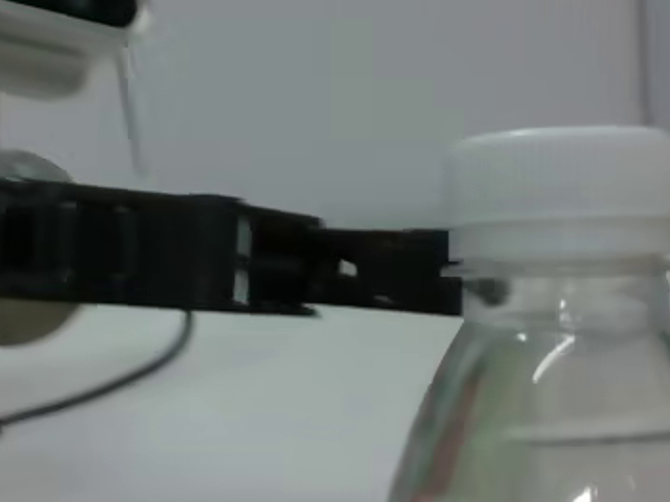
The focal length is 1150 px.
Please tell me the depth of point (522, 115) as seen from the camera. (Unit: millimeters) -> 817 millimeters
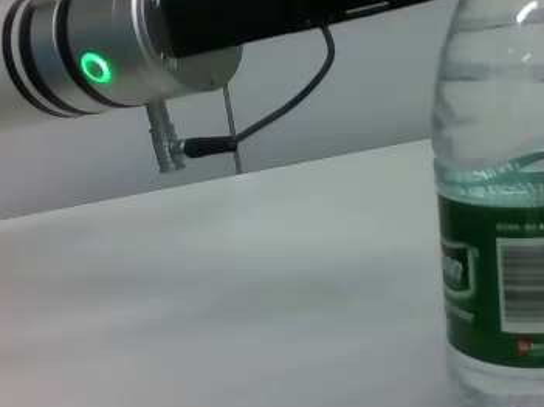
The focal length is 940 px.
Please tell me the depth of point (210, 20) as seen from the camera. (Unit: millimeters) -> 334 millimeters
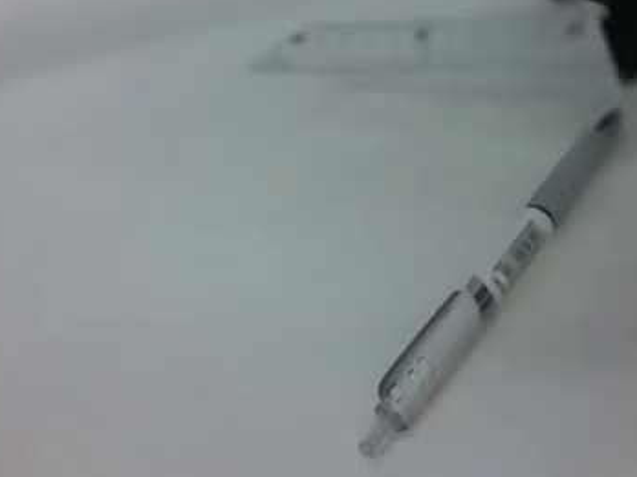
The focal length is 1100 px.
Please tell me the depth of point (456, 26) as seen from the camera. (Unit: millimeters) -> 434 millimeters
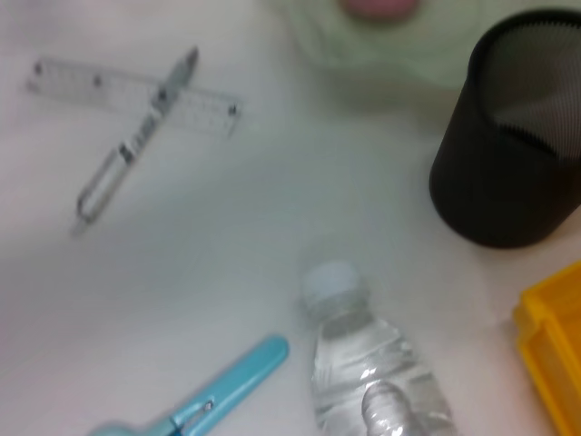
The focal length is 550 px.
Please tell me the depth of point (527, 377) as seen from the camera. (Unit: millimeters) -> 286 millimeters
